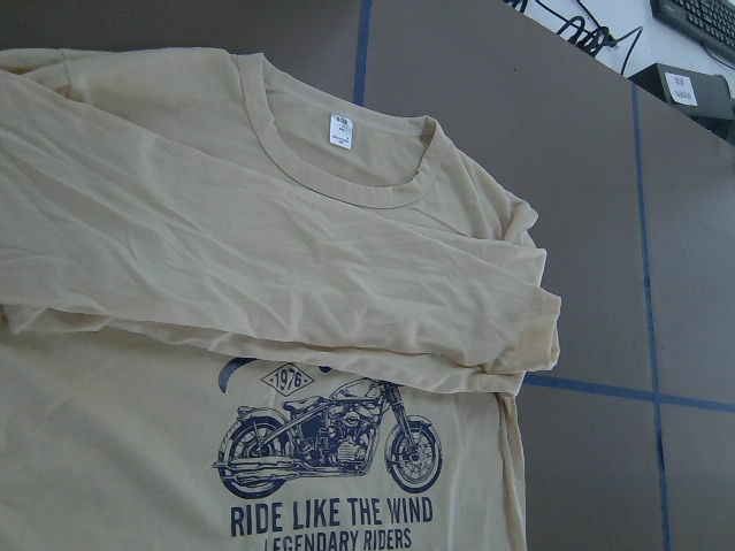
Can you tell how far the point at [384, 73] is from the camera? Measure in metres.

0.469 m

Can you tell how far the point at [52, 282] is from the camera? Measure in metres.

0.297 m

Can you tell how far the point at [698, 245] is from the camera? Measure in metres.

0.705 m

